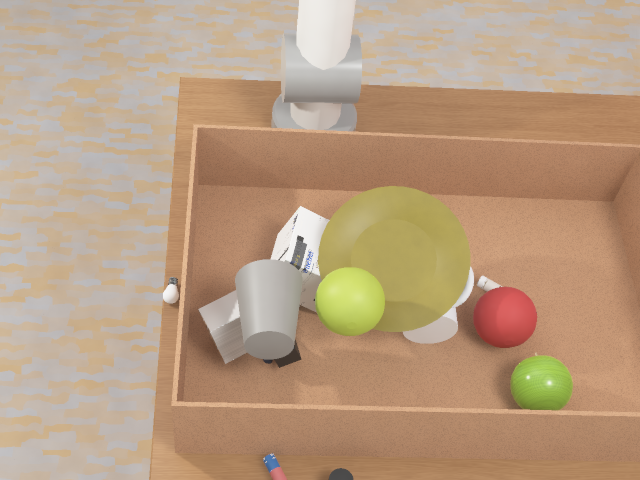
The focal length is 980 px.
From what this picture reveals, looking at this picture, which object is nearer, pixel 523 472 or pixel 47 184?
pixel 523 472

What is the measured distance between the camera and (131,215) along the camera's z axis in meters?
2.18

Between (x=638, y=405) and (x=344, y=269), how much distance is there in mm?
413

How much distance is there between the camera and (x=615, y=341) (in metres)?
1.26

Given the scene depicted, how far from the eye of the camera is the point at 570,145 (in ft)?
4.27

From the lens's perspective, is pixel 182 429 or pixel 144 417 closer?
pixel 182 429

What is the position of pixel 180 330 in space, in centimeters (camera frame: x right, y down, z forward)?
(-15.4, 10.0, 108.4)

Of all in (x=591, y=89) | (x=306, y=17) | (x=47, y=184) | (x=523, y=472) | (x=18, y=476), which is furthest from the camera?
(x=591, y=89)

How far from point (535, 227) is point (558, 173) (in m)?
0.08

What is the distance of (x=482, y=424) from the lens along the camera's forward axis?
1.08 metres

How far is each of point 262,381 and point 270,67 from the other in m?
1.45

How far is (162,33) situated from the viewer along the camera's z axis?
2.54 meters

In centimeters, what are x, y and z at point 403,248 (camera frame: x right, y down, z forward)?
(10.2, 1.0, 120.1)

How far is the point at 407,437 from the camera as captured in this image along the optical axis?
1103 mm

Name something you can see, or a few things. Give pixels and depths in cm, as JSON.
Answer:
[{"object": "cup", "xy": [268, 307], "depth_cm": 107.9}, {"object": "bulb", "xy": [171, 291], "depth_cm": 123.0}]

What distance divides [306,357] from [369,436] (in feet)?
0.50

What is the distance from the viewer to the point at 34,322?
78.90 inches

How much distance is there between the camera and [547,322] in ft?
4.17
